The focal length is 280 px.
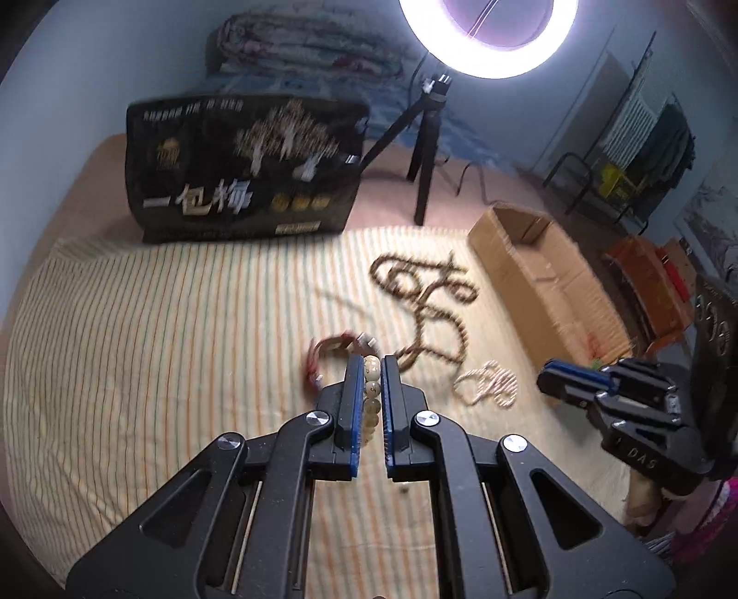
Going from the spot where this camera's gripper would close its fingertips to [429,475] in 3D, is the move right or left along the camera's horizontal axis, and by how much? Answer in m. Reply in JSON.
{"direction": "right", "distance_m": 0.017}

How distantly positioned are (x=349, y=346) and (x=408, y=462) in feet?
0.554

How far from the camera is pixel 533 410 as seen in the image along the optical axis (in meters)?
0.246

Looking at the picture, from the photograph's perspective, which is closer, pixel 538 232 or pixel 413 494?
pixel 413 494

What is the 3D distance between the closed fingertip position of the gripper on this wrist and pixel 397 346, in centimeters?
12.4

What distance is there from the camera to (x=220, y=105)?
0.178 meters

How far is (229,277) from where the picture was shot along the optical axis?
0.242 meters

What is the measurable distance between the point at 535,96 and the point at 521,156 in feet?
1.687

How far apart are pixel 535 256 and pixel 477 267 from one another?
0.147 metres

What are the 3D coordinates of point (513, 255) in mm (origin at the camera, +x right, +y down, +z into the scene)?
(158, -40, 285)

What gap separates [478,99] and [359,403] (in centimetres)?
191.0

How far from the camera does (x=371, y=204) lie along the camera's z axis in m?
0.375

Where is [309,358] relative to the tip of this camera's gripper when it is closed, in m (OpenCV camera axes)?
(-0.045, 0.016, 0.075)

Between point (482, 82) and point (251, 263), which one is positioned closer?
point (251, 263)

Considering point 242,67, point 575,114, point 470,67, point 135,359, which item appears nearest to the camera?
point 135,359

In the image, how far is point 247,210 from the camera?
0.813 feet

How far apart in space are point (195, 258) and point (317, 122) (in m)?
0.173

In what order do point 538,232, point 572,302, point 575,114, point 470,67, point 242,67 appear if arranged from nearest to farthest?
point 470,67, point 572,302, point 538,232, point 242,67, point 575,114

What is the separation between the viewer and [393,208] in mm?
384

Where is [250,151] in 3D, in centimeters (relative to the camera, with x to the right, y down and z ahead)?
(-10.7, -12.5, 21.7)

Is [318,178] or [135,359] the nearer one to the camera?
[135,359]

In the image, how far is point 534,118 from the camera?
4.845ft

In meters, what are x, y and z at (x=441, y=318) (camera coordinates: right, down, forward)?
(0.073, 0.029, 0.284)

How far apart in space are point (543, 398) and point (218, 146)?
0.415 meters

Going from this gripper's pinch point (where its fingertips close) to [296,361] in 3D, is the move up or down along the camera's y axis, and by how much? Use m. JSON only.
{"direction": "down", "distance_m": 0.022}

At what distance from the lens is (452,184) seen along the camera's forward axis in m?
0.484

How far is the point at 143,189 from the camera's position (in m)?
0.188
